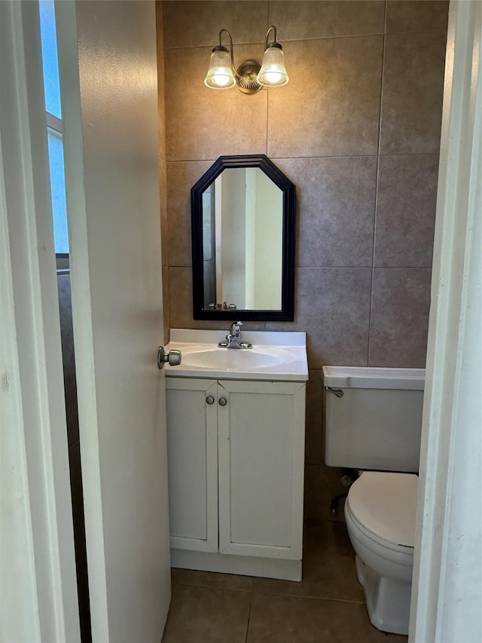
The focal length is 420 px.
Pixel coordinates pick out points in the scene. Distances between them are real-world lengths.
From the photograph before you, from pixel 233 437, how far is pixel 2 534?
3.34 ft

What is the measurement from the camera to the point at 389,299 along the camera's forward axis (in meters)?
1.87

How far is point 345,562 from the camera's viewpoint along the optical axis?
1814 mm

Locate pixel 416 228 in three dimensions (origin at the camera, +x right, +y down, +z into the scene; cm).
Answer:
(76, -40, 180)

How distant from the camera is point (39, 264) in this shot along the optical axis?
67cm

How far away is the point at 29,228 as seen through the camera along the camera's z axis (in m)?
0.65

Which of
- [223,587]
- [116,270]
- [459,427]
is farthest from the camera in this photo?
[223,587]

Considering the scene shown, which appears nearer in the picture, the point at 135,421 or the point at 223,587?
the point at 135,421

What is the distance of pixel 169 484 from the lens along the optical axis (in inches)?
66.8

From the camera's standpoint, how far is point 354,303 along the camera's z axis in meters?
1.89

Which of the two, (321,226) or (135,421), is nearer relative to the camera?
(135,421)

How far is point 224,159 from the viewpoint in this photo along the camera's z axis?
6.06ft

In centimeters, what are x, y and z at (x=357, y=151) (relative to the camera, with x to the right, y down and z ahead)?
(50, -72, 179)

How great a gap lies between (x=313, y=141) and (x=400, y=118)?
0.36m

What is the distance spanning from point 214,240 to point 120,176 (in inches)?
39.4

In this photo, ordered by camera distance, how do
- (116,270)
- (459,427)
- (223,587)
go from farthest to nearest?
1. (223,587)
2. (116,270)
3. (459,427)

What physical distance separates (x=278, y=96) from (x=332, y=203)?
0.51 meters

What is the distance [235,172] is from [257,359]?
836 millimetres

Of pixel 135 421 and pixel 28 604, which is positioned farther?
pixel 135 421

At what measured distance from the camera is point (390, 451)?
1.77m

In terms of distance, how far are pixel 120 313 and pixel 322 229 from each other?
46.2 inches

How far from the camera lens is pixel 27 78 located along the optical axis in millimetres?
632

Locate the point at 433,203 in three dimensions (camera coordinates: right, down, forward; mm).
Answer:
(809, -494, 1764)
